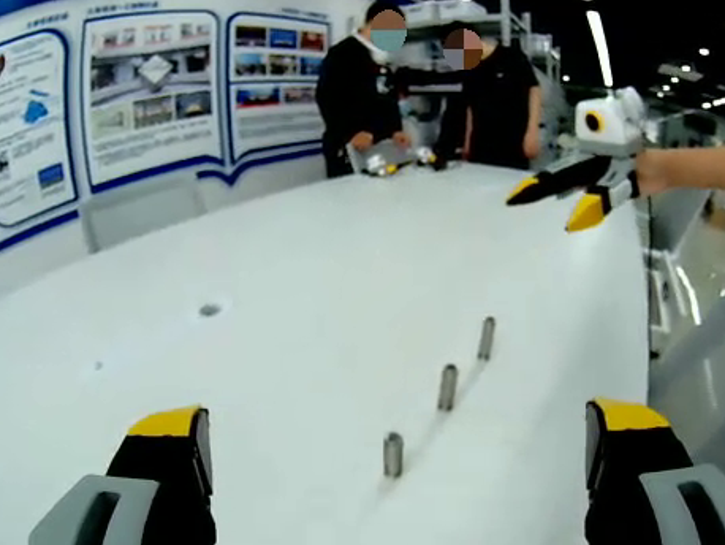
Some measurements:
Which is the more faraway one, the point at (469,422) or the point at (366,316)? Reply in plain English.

My answer is the point at (366,316).

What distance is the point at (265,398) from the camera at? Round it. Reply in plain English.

Roughly 34 centimeters.

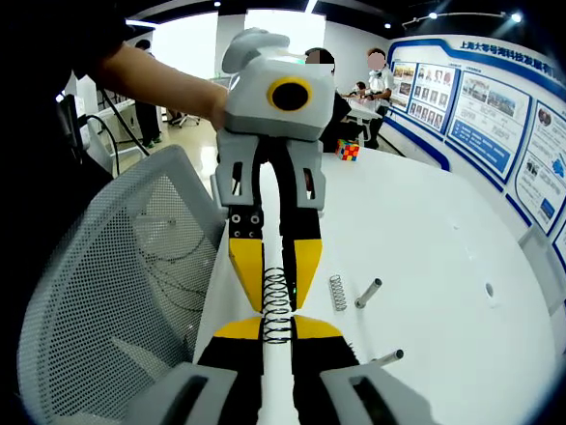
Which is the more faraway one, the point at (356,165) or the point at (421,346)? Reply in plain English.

My answer is the point at (356,165).

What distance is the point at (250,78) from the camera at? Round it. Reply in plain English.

Roughly 10 centimeters.

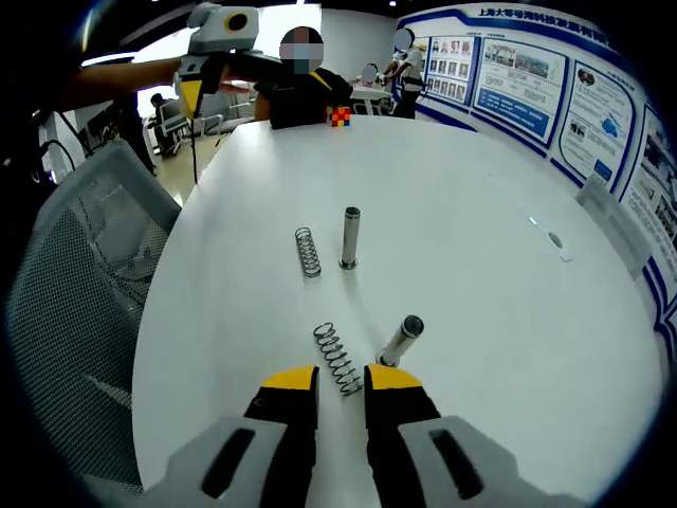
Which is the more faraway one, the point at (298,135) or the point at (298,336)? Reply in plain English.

My answer is the point at (298,135).

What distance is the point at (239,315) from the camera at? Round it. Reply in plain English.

Roughly 16 centimeters.

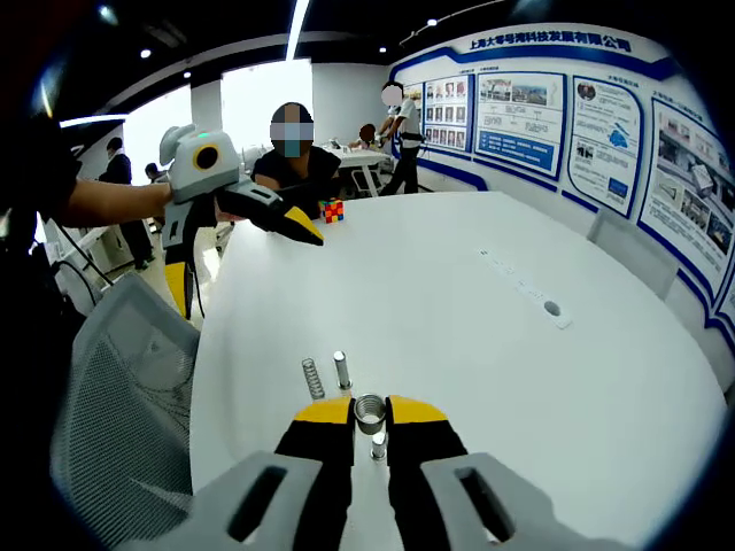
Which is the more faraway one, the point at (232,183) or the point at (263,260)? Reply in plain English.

My answer is the point at (263,260).

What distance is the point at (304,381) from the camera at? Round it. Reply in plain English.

Roughly 27 centimeters.

